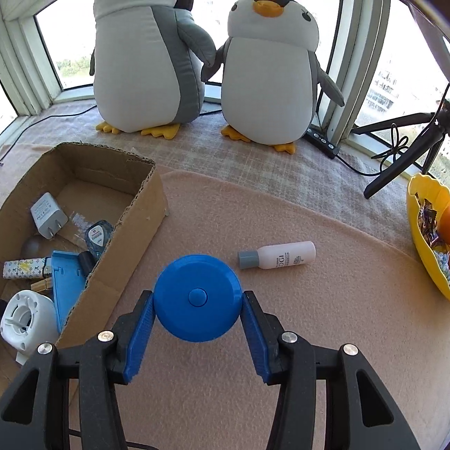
Input: Suppose something hits the round blue disc on the side opposite the white bottle seen at x=279, y=256. Does the round blue disc move right or left in the image?
Output: right
Input: As a shutter curtain closes across the frame starting from the left, which is hidden last, the round blue disc or the white bottle seen at x=279, y=256?
Output: the white bottle
Input: Considering only the white bottle seen at x=279, y=256 and the round blue disc, is the round blue disc in the background or the foreground?
Output: the foreground
